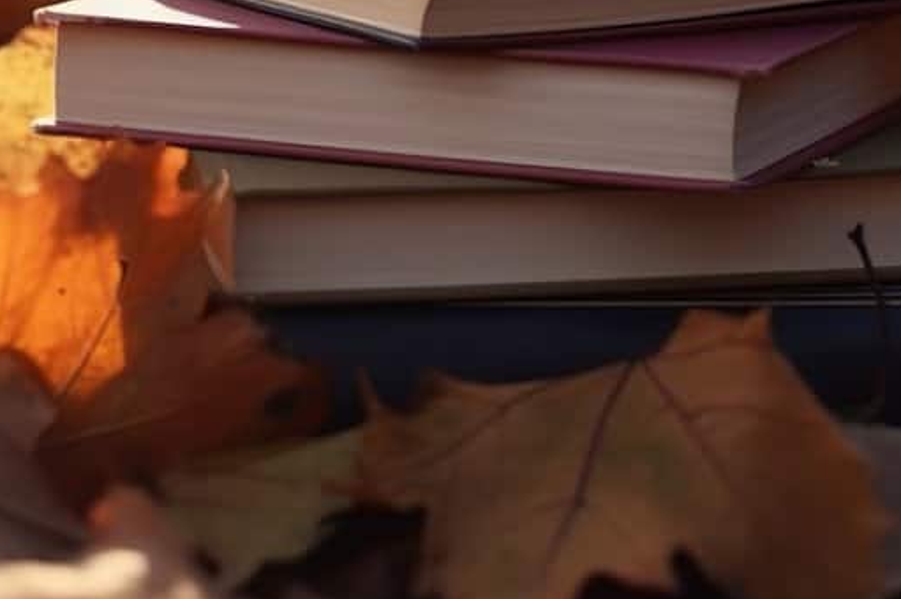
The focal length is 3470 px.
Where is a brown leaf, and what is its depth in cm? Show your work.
Location: (633, 487)
Edges: (367, 490), (866, 483)
Span in the image = √((866 − 367)² + (490 − 483)²) = 499 px
True span ≈ 9.8 cm
Depth = focal length × true span ÷ span in the image = 3470 × 9.8 ÷ 499 = 68.1 cm
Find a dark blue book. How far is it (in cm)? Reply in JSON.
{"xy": [819, 330], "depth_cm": 77.2}
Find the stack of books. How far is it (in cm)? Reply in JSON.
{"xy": [625, 122], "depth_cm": 75.9}
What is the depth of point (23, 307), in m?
0.707
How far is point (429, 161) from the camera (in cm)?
77.3
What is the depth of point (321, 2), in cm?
81.5
